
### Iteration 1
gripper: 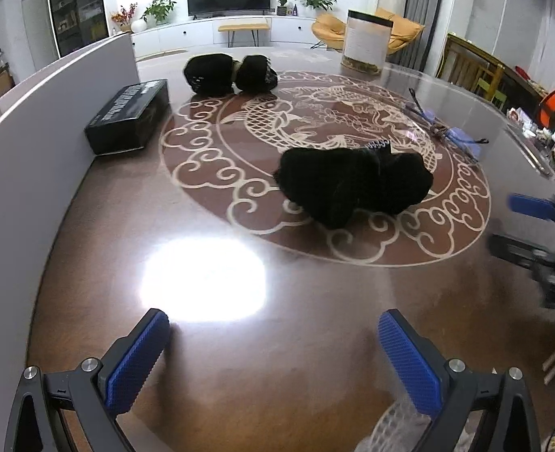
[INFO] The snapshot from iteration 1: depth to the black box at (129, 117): 182 mm

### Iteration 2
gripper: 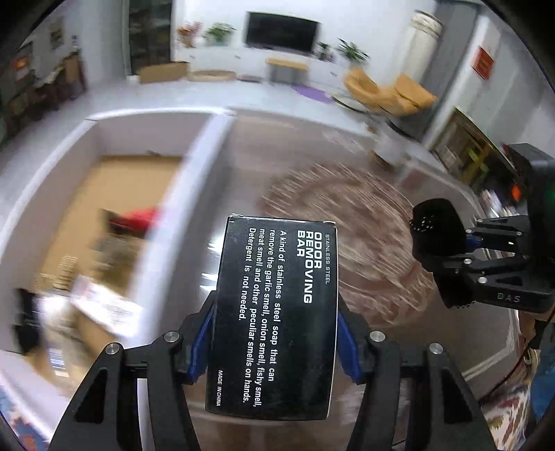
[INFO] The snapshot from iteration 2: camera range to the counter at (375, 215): 347 mm
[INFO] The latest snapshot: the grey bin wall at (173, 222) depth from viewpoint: 174 mm
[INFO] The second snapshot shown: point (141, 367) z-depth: 61 mm
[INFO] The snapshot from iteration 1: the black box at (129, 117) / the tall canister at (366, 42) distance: 418 mm
